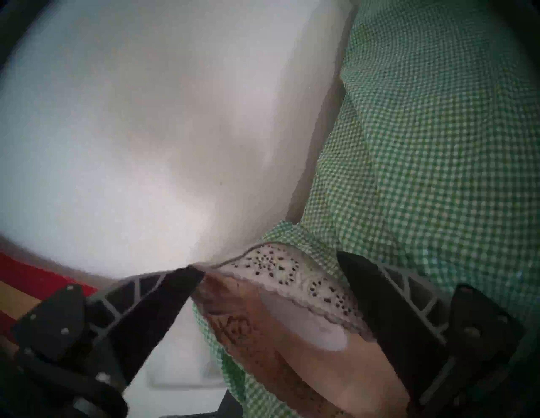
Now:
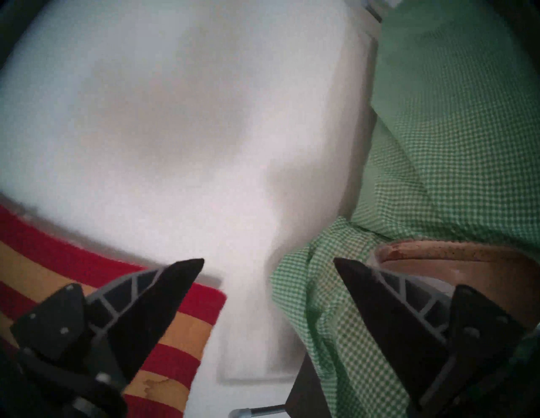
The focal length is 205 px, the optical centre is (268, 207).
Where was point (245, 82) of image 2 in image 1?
[172, 40]
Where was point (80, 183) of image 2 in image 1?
out of view
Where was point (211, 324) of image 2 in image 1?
hidden
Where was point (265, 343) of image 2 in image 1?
[196, 349]
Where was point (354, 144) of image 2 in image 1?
[319, 123]
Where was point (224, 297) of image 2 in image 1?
hidden
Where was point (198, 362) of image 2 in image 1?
hidden
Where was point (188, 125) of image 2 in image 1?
[91, 97]
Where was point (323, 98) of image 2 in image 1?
[282, 64]
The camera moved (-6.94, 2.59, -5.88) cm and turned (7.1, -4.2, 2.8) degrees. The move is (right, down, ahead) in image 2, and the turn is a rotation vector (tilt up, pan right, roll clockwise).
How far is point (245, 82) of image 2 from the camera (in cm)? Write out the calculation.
Same point in image 1: (172, 40)
Lens distortion: too large to triangulate
Depth: about 29.4 cm
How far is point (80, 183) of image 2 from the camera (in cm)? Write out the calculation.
Same point in image 1: out of view, so can't triangulate
Depth: about 20.2 cm
